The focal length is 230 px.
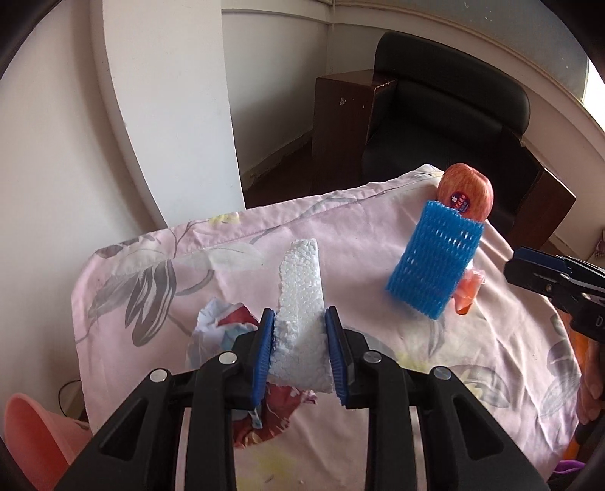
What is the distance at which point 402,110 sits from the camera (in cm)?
79.9

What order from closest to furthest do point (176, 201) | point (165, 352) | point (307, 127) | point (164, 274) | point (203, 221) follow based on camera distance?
point (165, 352), point (164, 274), point (203, 221), point (176, 201), point (307, 127)

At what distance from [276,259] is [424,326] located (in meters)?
0.146

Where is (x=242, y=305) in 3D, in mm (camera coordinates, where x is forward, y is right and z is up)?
(163, -43, -36)

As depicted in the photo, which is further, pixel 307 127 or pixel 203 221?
pixel 307 127

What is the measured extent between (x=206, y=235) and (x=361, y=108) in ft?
1.916

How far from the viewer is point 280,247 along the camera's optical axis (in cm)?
21.6

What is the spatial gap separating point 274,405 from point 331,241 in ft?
0.511

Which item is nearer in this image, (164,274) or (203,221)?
(164,274)

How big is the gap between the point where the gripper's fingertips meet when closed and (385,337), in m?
0.084

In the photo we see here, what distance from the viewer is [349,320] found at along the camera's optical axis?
17.9cm

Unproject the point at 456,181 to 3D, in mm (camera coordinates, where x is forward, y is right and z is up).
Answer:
(213, 177, 86)

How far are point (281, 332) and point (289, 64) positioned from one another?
123.4 centimetres

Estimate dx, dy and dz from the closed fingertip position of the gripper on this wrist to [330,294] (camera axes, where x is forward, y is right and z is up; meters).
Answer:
(0.062, 0.024, 0.003)

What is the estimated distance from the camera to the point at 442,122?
28.85 inches

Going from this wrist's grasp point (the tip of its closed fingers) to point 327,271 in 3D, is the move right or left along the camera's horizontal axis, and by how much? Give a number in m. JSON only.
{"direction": "right", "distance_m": 0.023}

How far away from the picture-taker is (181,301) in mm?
179

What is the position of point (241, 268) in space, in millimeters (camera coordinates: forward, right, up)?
(199, -52, -10)

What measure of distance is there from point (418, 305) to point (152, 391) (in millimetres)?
186

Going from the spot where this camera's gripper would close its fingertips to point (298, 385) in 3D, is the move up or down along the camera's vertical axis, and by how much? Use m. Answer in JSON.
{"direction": "down", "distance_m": 0.022}

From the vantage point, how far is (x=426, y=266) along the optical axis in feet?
0.552

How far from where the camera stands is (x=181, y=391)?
0.209ft

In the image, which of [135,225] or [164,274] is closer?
[164,274]

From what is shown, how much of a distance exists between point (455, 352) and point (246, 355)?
0.588 feet

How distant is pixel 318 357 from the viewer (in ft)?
0.325

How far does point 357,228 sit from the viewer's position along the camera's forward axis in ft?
0.767

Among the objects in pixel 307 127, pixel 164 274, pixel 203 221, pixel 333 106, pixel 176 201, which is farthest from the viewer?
pixel 307 127
